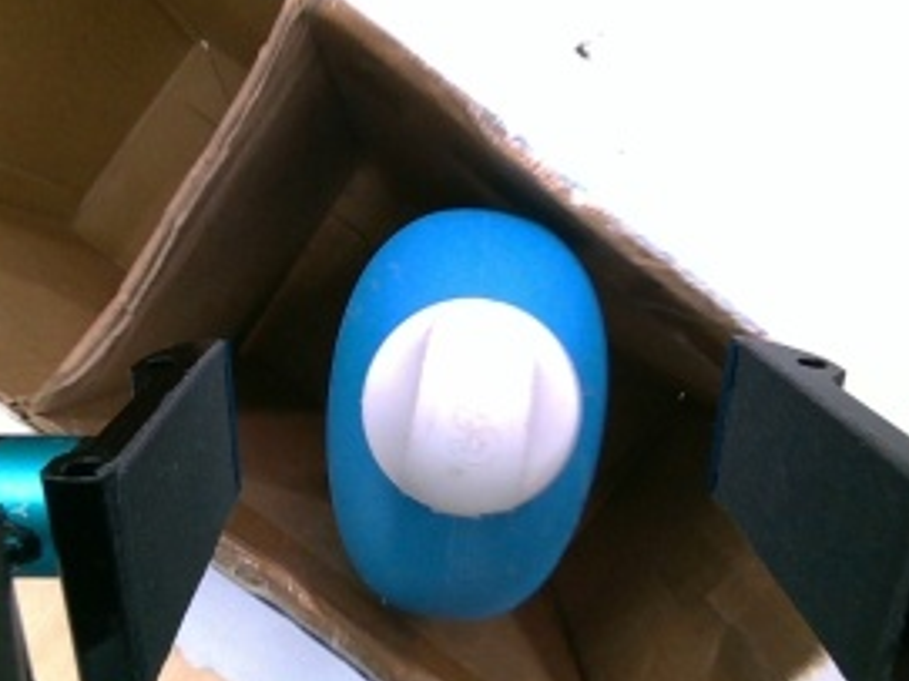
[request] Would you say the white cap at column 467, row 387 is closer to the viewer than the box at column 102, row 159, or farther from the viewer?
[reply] closer
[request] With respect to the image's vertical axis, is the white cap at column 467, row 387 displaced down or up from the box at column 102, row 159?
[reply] down
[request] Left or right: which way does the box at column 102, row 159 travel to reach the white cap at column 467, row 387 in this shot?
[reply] right
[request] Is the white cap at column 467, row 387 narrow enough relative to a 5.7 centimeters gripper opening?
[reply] yes
